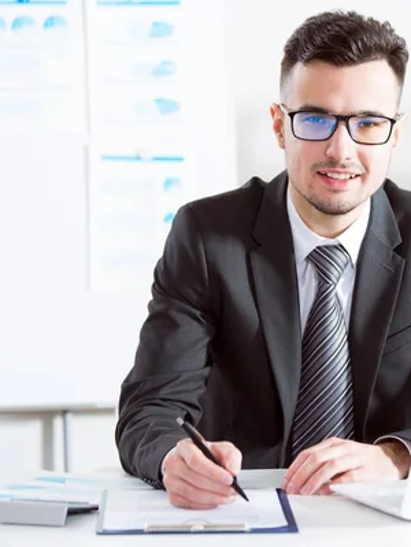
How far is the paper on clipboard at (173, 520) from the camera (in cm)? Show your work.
Edges: (99, 512), (292, 510)
Actual span ≈ 22.9 cm
Span in pixels = √((292 − 99)² + (512 − 510)²) = 193 px
Focal length ≈ 1170 px
Depth = focal length × actual span ÷ span in pixels = 1170 × 22.9 ÷ 193 = 138.8 cm
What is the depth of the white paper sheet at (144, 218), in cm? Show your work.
Edges: (137, 153), (137, 288)
Actual span ≈ 35.3 cm
Span in pixels = 288 − 153 = 135 px
Depth = focal length × actual span ÷ span in pixels = 1170 × 35.3 ÷ 135 = 305.9 cm
